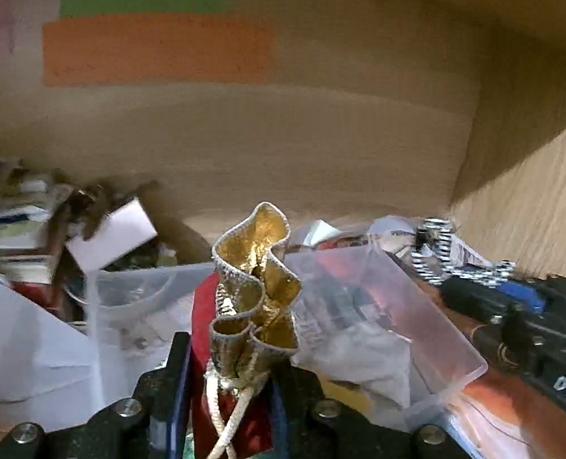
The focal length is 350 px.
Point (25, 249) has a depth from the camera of 193 mm.
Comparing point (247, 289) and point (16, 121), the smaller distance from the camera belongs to point (247, 289).
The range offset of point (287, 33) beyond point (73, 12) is 85 mm.
